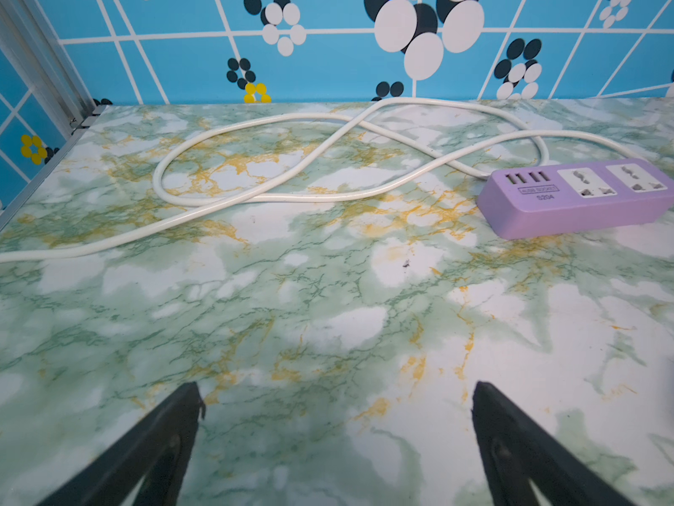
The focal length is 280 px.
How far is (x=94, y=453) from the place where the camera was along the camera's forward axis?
146 millimetres

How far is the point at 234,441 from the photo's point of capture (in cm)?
15.2

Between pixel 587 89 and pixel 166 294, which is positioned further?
pixel 587 89

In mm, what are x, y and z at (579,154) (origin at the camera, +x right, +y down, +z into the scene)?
(277, -106, 325)

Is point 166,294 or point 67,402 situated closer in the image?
point 67,402

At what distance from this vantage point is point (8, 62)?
278mm

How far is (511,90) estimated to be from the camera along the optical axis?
434mm

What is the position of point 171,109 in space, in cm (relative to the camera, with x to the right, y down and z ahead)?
(-22.4, -18.1, 36.6)

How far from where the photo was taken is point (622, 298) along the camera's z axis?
211mm

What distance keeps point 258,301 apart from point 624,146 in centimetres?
44.2

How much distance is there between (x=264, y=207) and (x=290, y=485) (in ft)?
0.616

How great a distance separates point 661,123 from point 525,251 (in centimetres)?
36.0

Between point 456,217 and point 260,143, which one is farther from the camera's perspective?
point 260,143

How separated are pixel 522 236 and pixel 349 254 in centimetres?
14.7

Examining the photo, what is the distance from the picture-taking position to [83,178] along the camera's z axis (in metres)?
0.277

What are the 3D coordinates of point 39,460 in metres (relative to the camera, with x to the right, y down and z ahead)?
(-0.150, 0.097, 0.144)

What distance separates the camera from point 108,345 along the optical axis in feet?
0.579

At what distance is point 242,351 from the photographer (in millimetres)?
177

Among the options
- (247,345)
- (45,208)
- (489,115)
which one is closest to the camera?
(247,345)

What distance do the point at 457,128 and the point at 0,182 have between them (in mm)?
491

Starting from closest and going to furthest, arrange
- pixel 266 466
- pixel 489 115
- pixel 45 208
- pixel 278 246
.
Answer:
pixel 266 466
pixel 278 246
pixel 45 208
pixel 489 115

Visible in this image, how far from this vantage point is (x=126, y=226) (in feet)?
0.772

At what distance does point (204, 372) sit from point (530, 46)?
0.541 m
